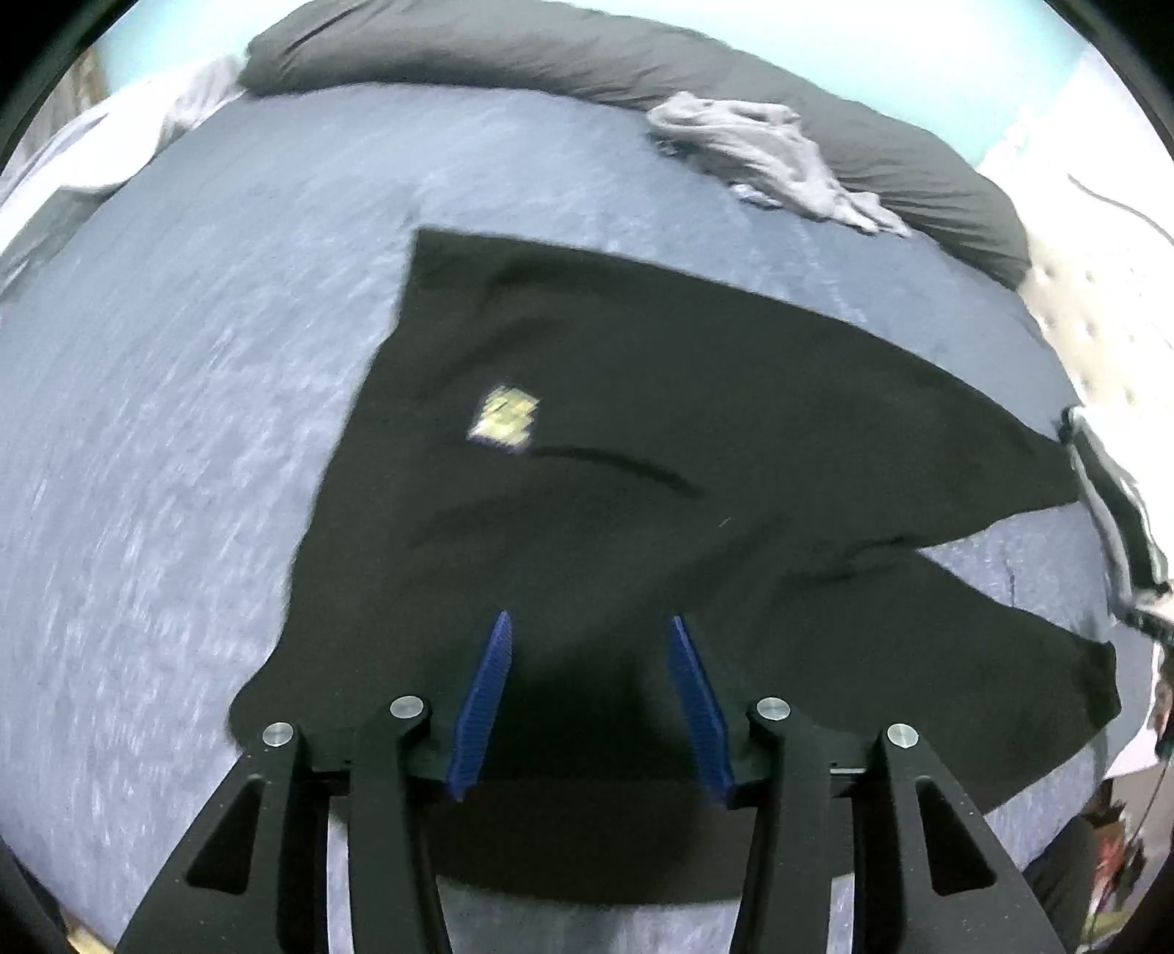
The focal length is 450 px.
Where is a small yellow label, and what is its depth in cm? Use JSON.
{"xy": [505, 416], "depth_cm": 21.7}
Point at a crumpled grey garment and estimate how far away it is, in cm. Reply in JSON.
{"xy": [771, 153], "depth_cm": 45.3}
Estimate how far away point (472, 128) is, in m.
0.417
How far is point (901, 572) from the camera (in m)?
0.253
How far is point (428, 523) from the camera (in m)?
0.190
